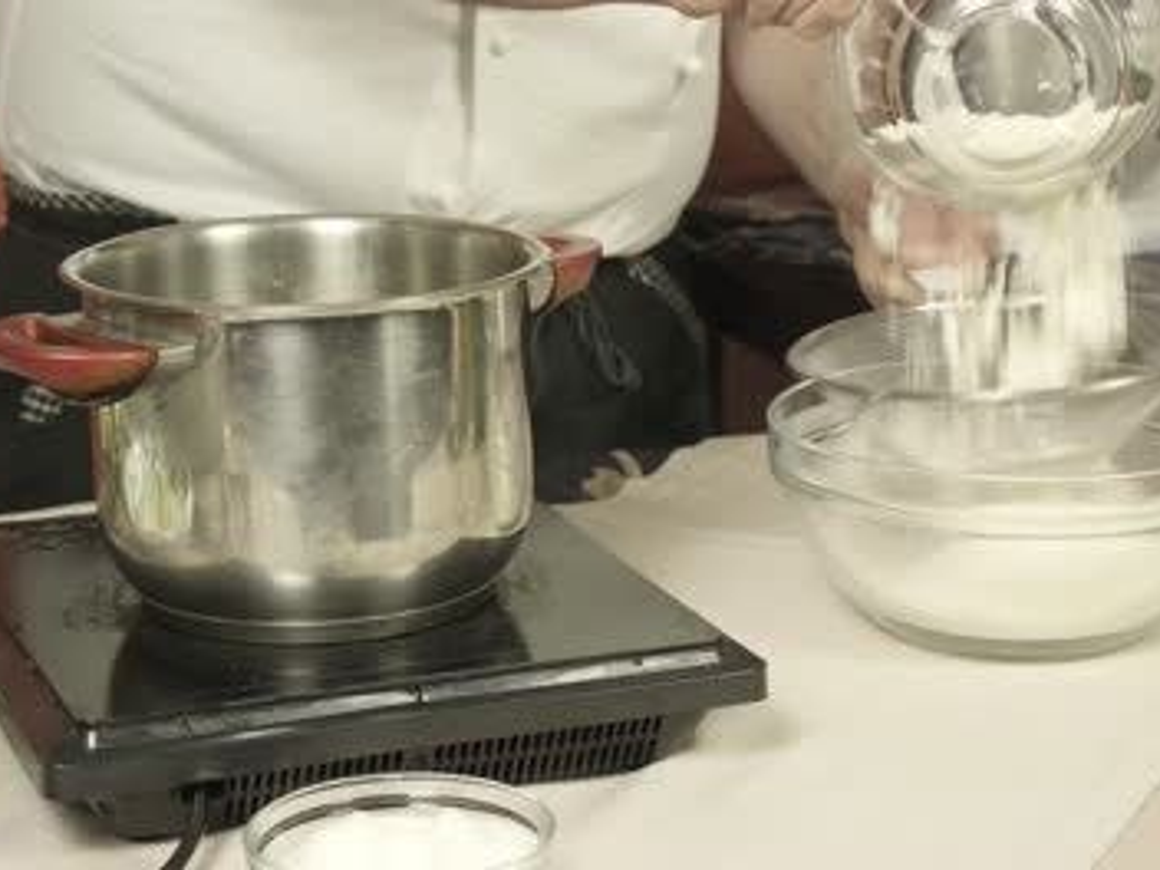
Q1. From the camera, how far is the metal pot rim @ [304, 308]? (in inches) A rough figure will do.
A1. 70

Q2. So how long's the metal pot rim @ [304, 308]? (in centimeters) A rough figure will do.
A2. 23

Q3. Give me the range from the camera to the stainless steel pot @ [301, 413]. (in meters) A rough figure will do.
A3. 1.80

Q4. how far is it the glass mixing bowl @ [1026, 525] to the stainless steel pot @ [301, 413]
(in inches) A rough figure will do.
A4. 15

